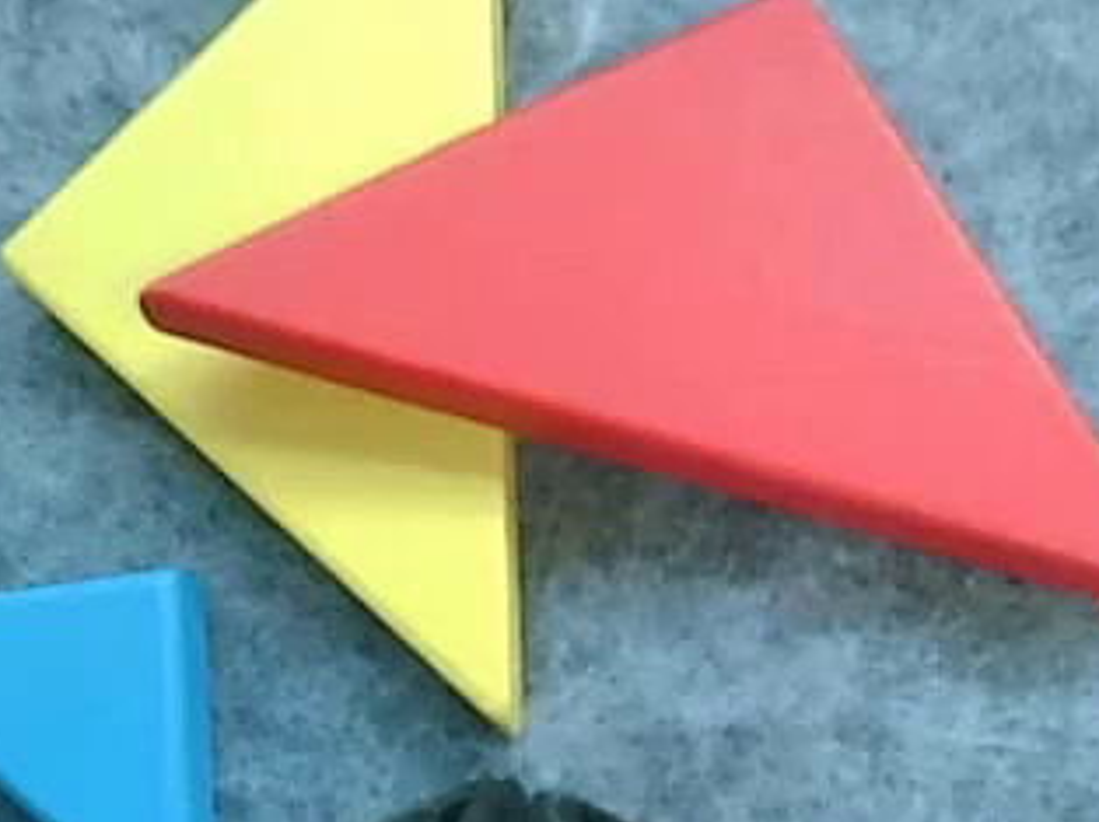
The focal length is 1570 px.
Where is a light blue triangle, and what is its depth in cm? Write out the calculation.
Position in the image: (71, 687)
Endpoints: (10, 791), (196, 582)
Size in pixels = √((196 − 10)² + (791 − 582)²) = 280 px
Actual size ≈ 2.4 cm
Depth = focal length × actual size ÷ size in pixels = 1570 × 2.4 ÷ 280 = 13.5 cm
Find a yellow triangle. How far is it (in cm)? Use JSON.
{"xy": [358, 64], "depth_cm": 15.0}
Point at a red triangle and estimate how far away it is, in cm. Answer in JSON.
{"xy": [694, 267], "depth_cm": 13.5}
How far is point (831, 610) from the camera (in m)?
0.144
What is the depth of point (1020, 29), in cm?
15.4
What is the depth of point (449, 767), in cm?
14.3
